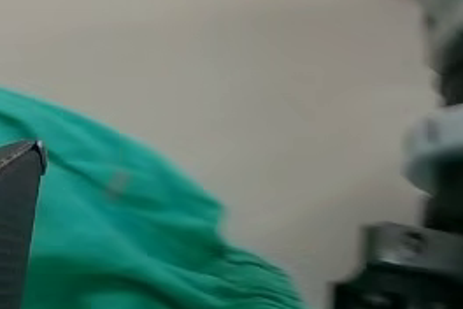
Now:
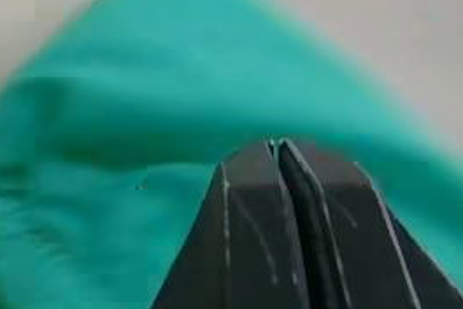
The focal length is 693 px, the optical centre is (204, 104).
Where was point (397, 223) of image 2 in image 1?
on the gripper
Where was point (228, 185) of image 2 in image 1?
on the gripper
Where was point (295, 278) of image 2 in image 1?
on the gripper
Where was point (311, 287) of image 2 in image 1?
on the gripper
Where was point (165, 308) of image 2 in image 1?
on the gripper
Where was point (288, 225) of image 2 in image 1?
on the gripper
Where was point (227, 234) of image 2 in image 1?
on the gripper
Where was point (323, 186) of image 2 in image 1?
on the gripper
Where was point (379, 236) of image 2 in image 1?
on the gripper
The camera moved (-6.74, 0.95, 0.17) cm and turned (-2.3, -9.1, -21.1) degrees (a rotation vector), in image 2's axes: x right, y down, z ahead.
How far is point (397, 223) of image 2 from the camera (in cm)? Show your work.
In image 1: it moves with the camera, so can't triangulate
Estimated depth ~ 7.2 cm
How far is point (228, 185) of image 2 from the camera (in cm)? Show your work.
In image 1: it moves with the camera, so can't triangulate
Estimated depth ~ 7.5 cm
